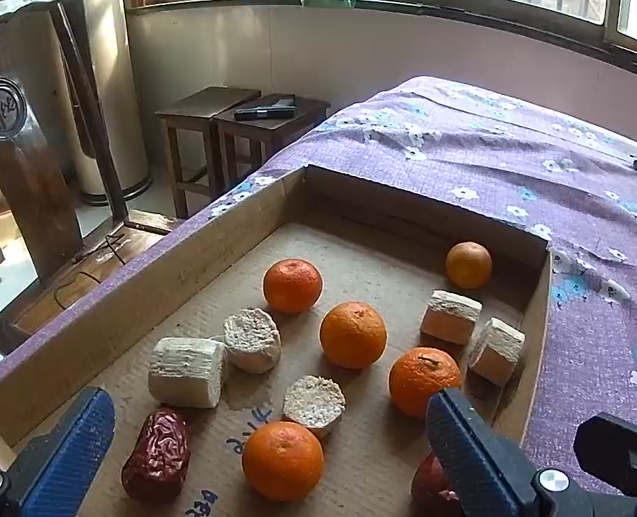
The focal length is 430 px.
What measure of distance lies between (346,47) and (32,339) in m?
1.43

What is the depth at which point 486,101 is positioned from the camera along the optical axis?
66.0cm

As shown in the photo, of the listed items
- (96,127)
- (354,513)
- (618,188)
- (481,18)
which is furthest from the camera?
(481,18)

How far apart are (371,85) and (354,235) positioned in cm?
125.4

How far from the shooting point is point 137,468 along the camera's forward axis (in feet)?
0.49

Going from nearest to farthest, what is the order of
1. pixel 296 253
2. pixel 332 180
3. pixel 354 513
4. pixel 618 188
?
pixel 354 513 < pixel 296 253 < pixel 332 180 < pixel 618 188

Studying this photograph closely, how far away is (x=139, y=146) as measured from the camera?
6.042ft

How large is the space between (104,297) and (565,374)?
0.902ft

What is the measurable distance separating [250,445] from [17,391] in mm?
116

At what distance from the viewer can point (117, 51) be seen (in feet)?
4.96

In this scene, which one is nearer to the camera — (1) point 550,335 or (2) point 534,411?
(2) point 534,411

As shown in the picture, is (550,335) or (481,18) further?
(481,18)

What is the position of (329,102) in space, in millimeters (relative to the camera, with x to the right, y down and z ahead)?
(52, -583, 1527)

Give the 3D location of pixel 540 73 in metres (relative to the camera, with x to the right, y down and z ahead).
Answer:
(0.713, -0.580, 1.127)

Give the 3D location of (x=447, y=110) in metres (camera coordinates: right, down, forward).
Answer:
(0.200, -0.224, 0.601)

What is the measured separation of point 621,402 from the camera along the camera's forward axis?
0.679 feet

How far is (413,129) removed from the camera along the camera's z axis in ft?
1.72

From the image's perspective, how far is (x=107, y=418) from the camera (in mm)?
101

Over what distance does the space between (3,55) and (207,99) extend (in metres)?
1.10

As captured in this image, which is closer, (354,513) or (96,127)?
(354,513)

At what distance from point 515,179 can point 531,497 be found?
0.42 meters

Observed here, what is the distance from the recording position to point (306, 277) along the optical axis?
0.799ft

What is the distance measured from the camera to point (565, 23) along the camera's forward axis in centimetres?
109.1
